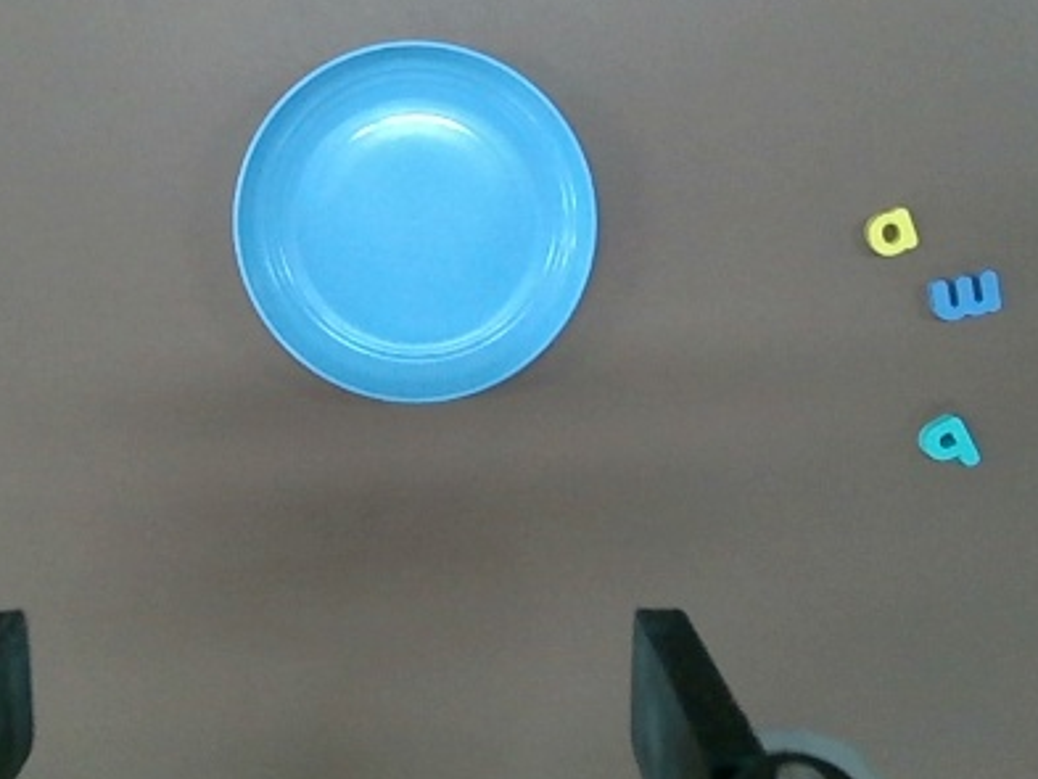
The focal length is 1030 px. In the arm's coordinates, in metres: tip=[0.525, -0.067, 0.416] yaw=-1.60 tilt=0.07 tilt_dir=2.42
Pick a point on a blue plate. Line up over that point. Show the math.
Blue plate: at (418, 196)
Spot straight below the gripper: (413, 253)
Error right in the picture ~ 0.003 m
Error up in the picture ~ 0.032 m
Picture right, in the arm's axes = (cos(yaw), sin(yaw)) = (cos(-1.60), sin(-1.60)) = (-0.029, -1.000)
Picture up, in the arm's axes = (-sin(yaw), cos(yaw)) = (1.000, -0.029)
Move = error right * picture right + error up * picture up = 0.003 * (-0.029, -1.000) + 0.032 * (1.000, -0.029) = (0.032, -0.004) m
Goal = tip + move = (0.525, -0.067) + (0.032, -0.004) = (0.557, -0.071) m
Distance to move = sqrt(0.032**2 + (-0.004)**2) = 0.032 m
Lined up to begin with (within 0.02 m)? 0.032 >= 0.02, so no
